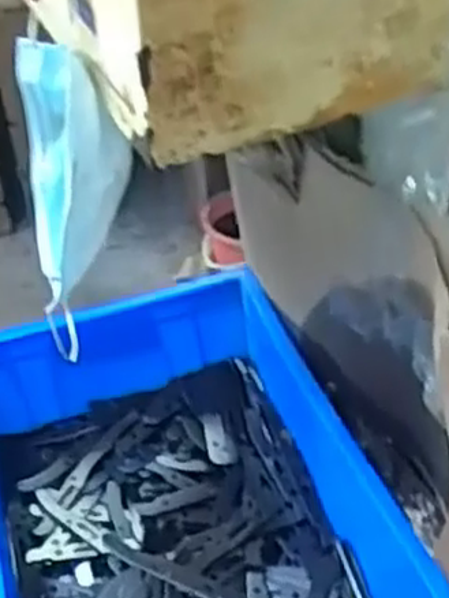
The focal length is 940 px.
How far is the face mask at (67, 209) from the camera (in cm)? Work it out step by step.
Edge pixels: (30, 14), (73, 362)
Real size: about 23.3 cm
Size in the image = sqrt((73 - 30)^2 + (362 - 14)^2) = 351 px
Depth = focal length * real size / size in the image = 940 * 23.3 / 351 = 62.4 cm
